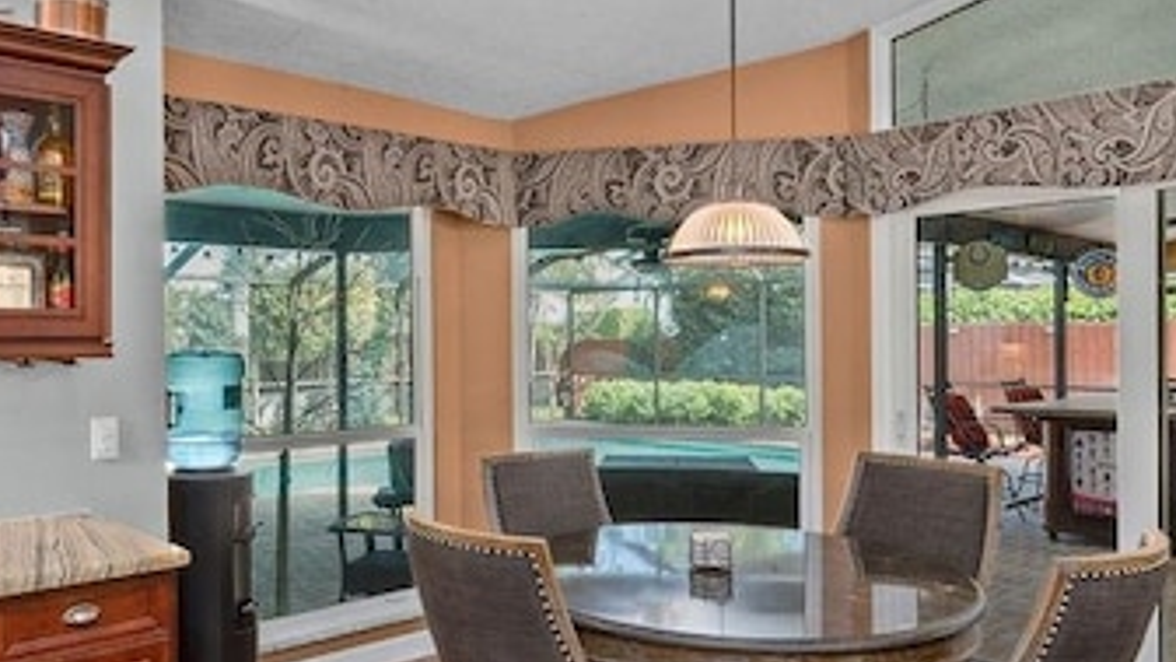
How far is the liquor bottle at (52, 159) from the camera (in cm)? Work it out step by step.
Edges: (53, 112), (52, 206)
Actual size ≈ 24.5 cm
Size in the image = √((53 − 52)² + (206 − 112)²) = 94 px
Focal length ≈ 990 px
Distance from the camera = focal length × actual size / size in the image = 990 × 24.5 / 94 = 258.0 cm
